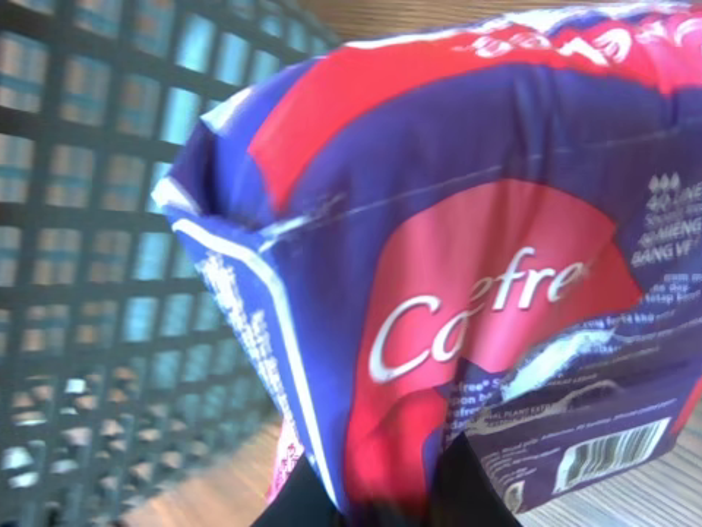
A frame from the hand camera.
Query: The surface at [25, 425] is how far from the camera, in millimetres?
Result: Seen from the camera, the surface at [25, 425] lies at a depth of 228 mm.
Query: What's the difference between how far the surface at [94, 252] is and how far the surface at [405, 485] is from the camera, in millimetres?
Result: The camera's distance to the surface at [94, 252] is greater than its distance to the surface at [405, 485] by 159 mm.
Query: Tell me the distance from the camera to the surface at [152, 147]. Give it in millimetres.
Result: The depth at the surface at [152, 147] is 228 mm.
